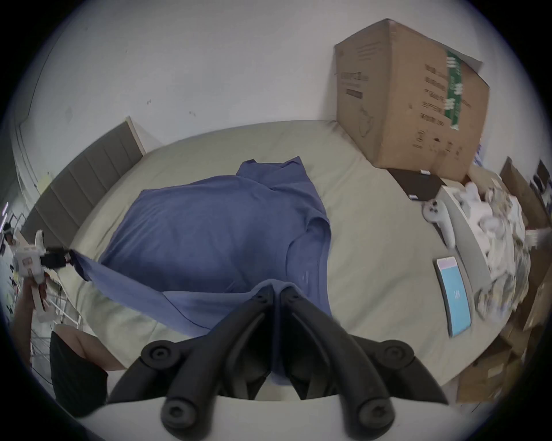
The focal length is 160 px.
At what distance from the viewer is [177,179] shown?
53.5cm

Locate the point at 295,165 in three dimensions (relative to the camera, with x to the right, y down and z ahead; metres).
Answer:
(0.055, -0.157, 0.442)

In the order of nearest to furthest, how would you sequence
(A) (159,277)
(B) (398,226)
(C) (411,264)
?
(C) (411,264) < (A) (159,277) < (B) (398,226)

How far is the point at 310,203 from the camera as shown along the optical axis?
0.347 m

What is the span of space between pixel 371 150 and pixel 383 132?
10.0 centimetres

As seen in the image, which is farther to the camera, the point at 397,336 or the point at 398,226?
the point at 398,226

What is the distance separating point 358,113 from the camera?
0.522 metres

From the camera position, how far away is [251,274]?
0.861ft

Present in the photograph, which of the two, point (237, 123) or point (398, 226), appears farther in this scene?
point (237, 123)

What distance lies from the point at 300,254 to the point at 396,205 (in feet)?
0.941

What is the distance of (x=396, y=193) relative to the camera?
1.199 feet

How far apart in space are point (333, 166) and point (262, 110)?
27.42 inches

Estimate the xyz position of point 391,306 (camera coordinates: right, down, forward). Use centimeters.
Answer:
(18.6, 13.8, 19.7)

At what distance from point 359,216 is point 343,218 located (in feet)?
0.129

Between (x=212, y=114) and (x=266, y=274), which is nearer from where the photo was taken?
(x=266, y=274)

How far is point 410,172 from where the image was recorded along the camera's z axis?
16.96 inches

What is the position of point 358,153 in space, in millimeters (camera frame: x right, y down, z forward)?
(307, -253, 528)

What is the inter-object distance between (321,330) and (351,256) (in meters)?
0.240

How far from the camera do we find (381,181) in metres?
0.404

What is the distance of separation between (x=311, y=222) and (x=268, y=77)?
3.015 ft

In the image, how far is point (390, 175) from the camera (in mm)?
425

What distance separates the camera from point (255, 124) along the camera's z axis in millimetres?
892

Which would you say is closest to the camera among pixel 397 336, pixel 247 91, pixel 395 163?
pixel 397 336
